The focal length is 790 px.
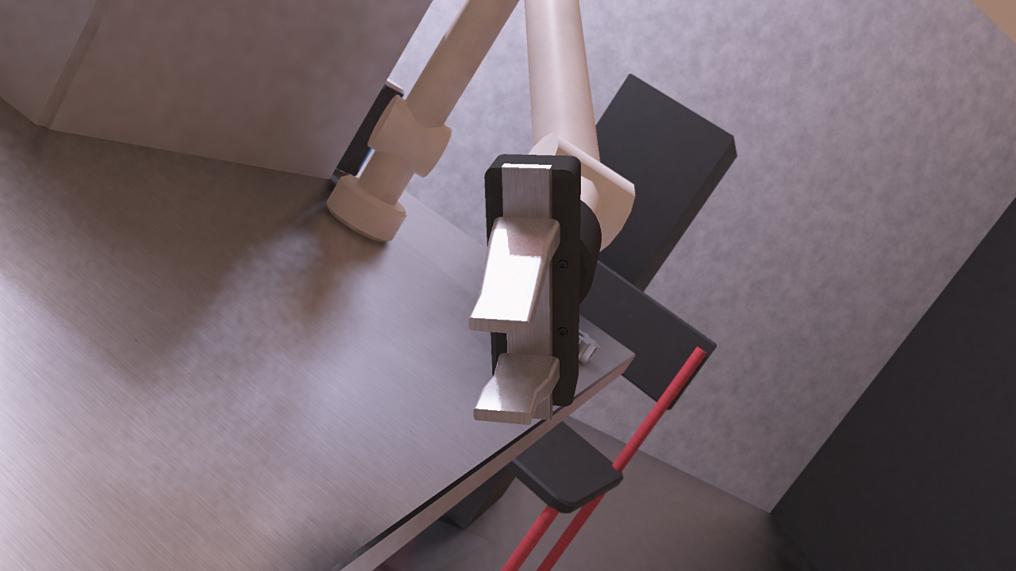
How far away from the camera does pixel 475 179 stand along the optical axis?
10.493ft

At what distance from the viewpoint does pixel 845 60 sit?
3381 mm

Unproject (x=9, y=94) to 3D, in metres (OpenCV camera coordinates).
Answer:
(-0.324, -0.124, 0.513)

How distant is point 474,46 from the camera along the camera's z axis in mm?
707

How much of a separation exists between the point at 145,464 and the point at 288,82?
492 mm

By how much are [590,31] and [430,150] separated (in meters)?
2.547

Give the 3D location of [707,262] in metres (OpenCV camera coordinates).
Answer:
(0.908, -0.103, 3.584)

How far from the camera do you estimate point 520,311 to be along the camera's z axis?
29.7cm

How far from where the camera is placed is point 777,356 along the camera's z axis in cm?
386.3

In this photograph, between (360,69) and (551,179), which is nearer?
(551,179)

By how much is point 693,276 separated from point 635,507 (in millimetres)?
1082

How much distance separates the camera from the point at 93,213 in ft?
1.437

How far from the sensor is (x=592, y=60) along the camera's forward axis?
3133 millimetres

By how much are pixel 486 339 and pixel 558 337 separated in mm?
303

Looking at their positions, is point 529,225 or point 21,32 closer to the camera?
point 529,225

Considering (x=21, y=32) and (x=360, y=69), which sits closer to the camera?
(x=21, y=32)

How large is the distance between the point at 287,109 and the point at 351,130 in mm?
126

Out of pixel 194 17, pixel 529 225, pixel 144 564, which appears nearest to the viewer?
pixel 144 564

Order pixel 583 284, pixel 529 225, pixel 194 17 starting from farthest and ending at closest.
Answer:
pixel 194 17, pixel 583 284, pixel 529 225

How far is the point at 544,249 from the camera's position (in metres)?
0.321

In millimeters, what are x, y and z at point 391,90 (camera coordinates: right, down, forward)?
(-134, -224, 906)

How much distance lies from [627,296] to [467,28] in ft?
4.324

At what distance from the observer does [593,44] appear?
3110 mm
